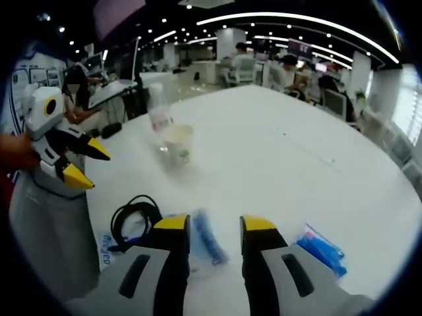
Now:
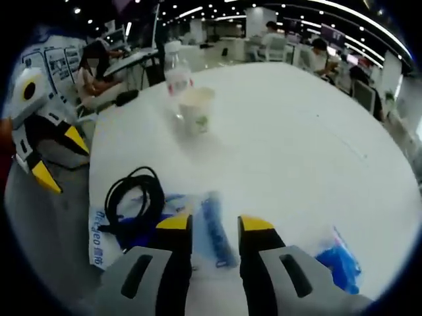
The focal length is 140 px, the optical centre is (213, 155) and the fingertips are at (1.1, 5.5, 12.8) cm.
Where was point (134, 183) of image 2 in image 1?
[134, 209]
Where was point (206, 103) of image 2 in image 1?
[187, 139]
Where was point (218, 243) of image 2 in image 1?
[211, 248]
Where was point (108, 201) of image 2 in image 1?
[112, 225]
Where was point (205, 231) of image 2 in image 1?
[199, 239]
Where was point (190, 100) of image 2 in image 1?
[173, 137]
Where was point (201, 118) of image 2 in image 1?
[183, 152]
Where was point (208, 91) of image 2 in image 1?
[187, 128]
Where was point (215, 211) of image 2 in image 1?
[205, 224]
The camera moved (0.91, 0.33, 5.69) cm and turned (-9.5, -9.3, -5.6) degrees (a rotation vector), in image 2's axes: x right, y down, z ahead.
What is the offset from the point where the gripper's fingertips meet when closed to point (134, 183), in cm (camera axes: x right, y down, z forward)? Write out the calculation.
Same point in image 1: (134, 209)
Lens distortion: too large to triangulate
Depth: about 19.9 cm
Right of the camera: about -12.8 cm
Down from the camera: about 4.6 cm
From the fingertips = (right, down, depth) - fingertips = (-12.8, 4.6, 19.9) - (1.1, 5.5, 12.8) = (-13.9, -0.9, 7.1) cm
Between the fingers? no
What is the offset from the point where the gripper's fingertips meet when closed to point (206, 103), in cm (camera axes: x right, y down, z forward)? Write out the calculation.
Same point in image 1: (187, 139)
Lens distortion: too large to triangulate
Depth: about 21.6 cm
Right of the camera: about -1.2 cm
Down from the camera: about -8.4 cm
From the fingertips = (right, down, depth) - fingertips = (-1.2, -8.4, 21.6) - (1.1, 5.5, 12.8) = (-2.3, -13.9, 8.8) cm
Between the fingers? no
